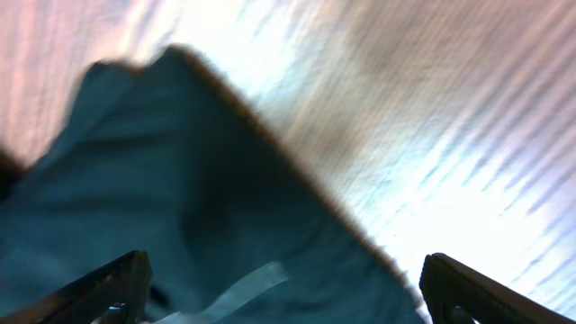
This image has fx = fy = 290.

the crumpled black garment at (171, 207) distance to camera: 15.8 cm
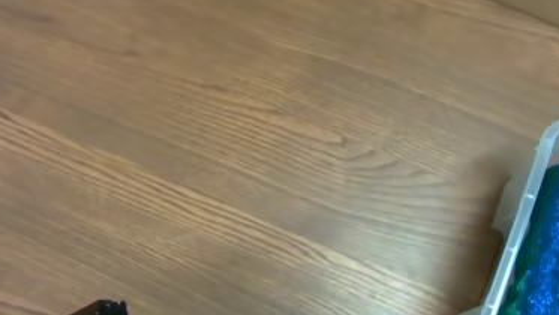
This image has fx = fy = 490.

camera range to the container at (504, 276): 37.8 cm
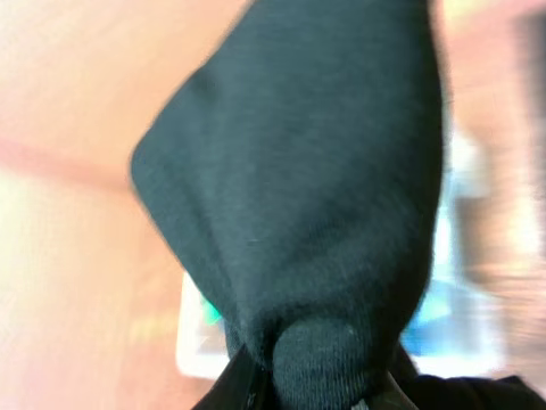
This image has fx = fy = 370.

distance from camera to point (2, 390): 71.5 cm
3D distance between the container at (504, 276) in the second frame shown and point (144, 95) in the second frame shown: 43.3 cm
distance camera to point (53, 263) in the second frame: 54.2 cm
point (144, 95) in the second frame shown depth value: 59.1 cm
